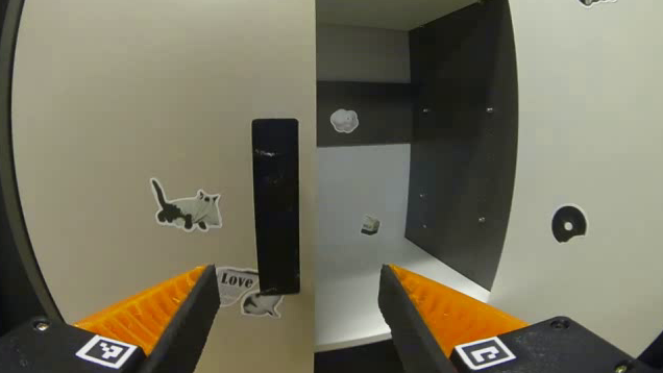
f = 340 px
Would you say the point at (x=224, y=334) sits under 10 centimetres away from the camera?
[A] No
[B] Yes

[A] No

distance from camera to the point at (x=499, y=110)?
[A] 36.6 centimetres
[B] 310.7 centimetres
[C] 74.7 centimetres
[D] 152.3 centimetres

[A] 36.6 centimetres

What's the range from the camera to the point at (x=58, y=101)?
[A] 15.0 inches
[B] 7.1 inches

[B] 7.1 inches

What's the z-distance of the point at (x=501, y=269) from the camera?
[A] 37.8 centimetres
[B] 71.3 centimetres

[A] 37.8 centimetres

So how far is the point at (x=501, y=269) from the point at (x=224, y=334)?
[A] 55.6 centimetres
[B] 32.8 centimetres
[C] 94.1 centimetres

[B] 32.8 centimetres

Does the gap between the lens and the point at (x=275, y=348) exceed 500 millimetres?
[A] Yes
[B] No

[B] No

